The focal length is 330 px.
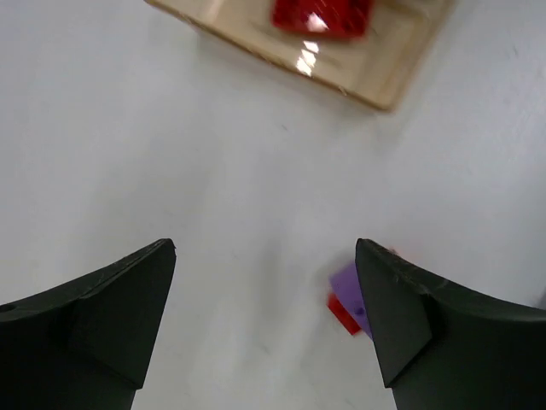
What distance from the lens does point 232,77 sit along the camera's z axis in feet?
0.843

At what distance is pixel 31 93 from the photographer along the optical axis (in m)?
0.301

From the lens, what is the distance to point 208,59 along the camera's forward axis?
259 mm

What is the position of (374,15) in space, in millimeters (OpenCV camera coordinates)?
(68, -133, 227)

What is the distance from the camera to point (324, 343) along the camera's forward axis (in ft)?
0.905

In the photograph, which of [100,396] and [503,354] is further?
[100,396]

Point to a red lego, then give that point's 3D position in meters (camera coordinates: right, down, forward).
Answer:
(340, 313), at (0.051, 0.081, 0.260)

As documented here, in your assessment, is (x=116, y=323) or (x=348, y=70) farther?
(x=348, y=70)

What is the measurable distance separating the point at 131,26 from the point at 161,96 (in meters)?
0.061

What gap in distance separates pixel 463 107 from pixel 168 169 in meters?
0.229

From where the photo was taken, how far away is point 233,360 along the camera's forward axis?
0.979 ft

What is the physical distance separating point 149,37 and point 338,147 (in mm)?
176

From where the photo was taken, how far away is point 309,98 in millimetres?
247

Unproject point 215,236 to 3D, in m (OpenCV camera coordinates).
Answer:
(-0.051, 0.022, 0.282)

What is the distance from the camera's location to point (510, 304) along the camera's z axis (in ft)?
0.241

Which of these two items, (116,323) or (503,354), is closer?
(503,354)

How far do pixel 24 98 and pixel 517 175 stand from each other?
0.411 meters

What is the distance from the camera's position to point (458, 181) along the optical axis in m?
0.233

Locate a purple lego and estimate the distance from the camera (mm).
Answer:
(346, 284), 244 mm
